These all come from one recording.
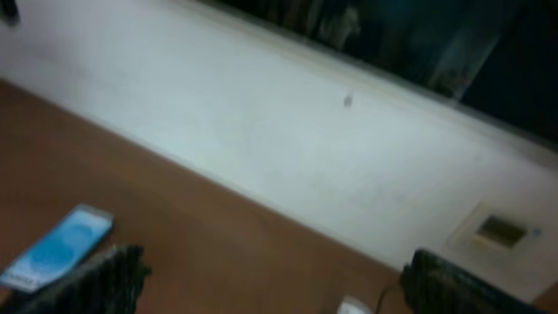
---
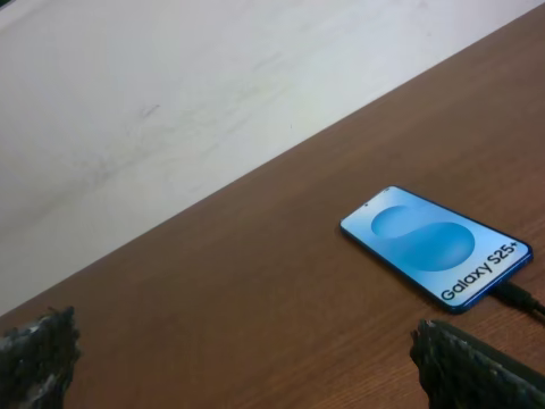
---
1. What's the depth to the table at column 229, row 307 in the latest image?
around 39.0 centimeters
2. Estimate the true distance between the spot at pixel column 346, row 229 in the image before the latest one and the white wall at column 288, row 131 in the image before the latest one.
around 27.4 centimeters
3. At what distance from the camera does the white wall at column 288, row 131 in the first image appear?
around 59.2 centimeters
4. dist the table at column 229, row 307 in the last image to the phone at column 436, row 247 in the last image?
around 21.1 centimeters
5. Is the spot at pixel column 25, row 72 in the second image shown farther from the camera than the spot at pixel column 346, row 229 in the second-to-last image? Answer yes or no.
no
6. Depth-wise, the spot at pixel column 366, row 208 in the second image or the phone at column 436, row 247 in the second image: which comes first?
the phone at column 436, row 247 in the second image
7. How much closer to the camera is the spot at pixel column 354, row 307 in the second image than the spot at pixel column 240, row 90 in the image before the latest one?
26.7 centimeters
